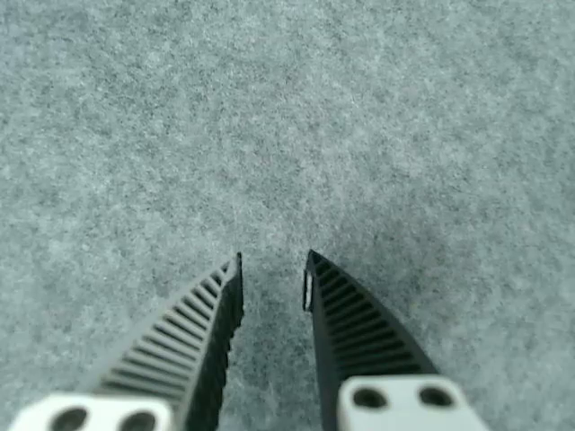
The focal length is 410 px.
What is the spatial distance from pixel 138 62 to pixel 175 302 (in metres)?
0.10

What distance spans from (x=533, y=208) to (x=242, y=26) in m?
0.14

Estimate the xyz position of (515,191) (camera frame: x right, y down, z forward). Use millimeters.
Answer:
(98, -8, 172)

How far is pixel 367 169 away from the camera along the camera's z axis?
0.16m

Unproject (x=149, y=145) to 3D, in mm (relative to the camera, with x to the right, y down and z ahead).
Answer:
(-50, -24, 156)

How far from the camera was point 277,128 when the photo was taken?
0.16 metres

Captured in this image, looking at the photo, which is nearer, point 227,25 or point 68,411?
point 68,411

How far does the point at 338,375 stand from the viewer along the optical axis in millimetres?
89

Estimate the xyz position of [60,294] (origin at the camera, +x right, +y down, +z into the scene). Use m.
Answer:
(-0.081, 0.031, 0.150)

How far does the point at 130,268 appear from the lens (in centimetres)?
15.4

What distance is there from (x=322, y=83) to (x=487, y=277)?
0.10m

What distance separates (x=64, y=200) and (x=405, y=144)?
13.3cm

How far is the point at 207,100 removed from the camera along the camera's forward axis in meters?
0.16

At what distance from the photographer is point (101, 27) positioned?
0.517 feet

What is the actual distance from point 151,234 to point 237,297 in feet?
0.17

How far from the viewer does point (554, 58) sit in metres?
0.18

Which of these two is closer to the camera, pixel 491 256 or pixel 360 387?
pixel 360 387

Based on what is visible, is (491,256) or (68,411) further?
(491,256)

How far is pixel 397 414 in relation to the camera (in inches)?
2.98

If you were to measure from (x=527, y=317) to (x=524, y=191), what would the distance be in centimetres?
5.2

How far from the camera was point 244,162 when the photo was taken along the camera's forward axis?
0.524ft
